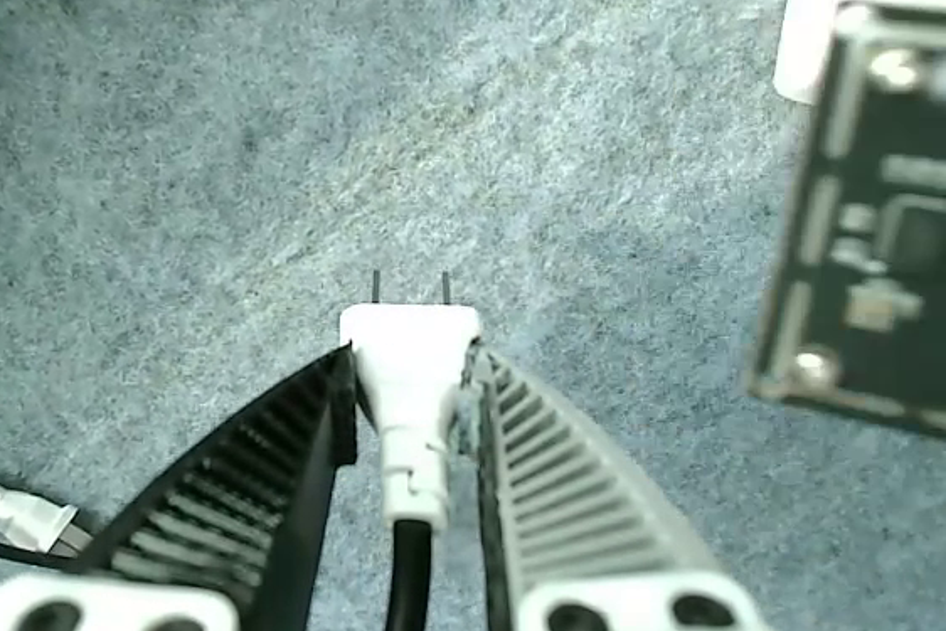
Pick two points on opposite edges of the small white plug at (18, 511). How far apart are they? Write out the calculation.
Actual size ≈ 1.5 cm
Opposite edges: (9, 540), (25, 494)
Apparent size = sqrt((25 - 9)^2 + (540 - 494)^2) = 49 px
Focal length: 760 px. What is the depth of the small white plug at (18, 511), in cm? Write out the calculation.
Distance = focal length * actual size / apparent size = 760 * 1.5 / 49 = 23.3 cm
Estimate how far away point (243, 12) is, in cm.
19.8
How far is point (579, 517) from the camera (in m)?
0.09
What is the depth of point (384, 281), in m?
0.22
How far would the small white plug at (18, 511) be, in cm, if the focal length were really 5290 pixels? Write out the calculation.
Distance = focal length * actual size / apparent size = 5290 * 1.5 / 49 = 161.9 cm
